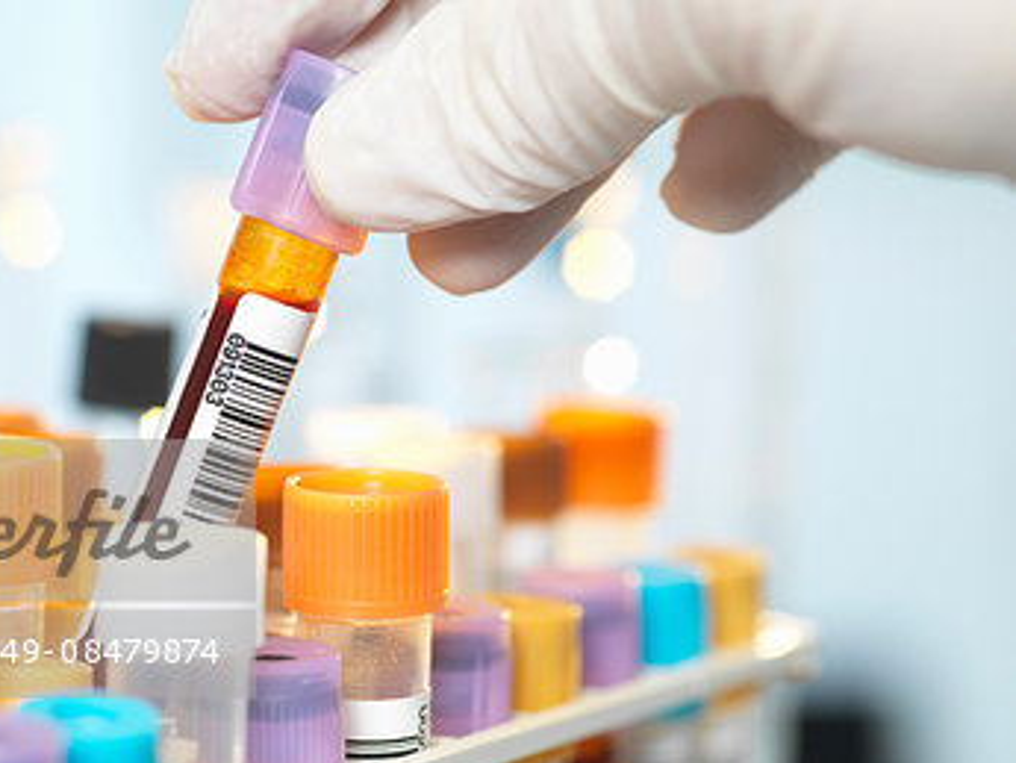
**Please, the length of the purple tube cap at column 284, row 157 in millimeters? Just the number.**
23

